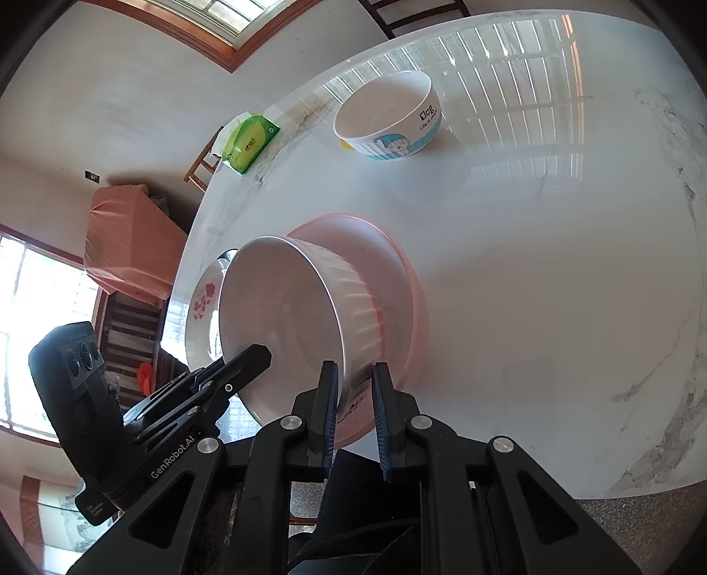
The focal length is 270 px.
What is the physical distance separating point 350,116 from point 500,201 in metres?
0.18

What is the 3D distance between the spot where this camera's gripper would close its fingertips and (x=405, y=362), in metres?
0.03

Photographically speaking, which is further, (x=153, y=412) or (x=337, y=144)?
(x=337, y=144)

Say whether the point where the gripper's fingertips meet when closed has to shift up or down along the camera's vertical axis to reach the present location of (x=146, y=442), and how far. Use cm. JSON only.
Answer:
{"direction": "down", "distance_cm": 4.1}

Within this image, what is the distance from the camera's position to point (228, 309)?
0.17m

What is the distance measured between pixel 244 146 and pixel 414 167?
0.41m

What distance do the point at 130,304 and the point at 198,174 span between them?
1625 millimetres

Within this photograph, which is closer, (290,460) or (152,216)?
(290,460)

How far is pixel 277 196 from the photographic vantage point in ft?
1.26

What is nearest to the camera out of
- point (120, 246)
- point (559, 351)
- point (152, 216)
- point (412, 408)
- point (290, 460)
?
point (290, 460)

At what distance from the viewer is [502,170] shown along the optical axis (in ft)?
0.60

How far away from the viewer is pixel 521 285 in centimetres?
16.0

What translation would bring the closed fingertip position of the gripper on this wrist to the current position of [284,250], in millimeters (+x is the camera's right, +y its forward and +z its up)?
(-39, 20, 65)

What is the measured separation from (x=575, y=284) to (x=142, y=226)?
2416mm

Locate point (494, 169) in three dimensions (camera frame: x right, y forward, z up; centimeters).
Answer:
(12.1, 18.9, 11.2)

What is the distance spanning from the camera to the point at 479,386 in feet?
0.53

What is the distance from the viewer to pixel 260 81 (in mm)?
922

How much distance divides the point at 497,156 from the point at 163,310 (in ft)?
8.63

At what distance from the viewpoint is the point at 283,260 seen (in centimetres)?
15.7

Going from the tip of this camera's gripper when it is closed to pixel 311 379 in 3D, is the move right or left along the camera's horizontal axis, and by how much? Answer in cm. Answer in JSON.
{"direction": "left", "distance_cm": 2.8}

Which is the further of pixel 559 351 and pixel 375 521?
pixel 375 521

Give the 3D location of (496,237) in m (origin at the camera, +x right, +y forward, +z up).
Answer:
(0.107, 0.178, 0.047)

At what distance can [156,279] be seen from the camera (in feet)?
5.93

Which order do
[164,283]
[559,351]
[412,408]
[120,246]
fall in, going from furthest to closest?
1. [164,283]
2. [120,246]
3. [559,351]
4. [412,408]

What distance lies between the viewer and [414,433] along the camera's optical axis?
0.07 meters

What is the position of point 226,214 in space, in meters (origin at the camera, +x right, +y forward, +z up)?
(-0.257, 0.498, 0.178)

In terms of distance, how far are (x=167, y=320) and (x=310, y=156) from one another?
54.8 centimetres
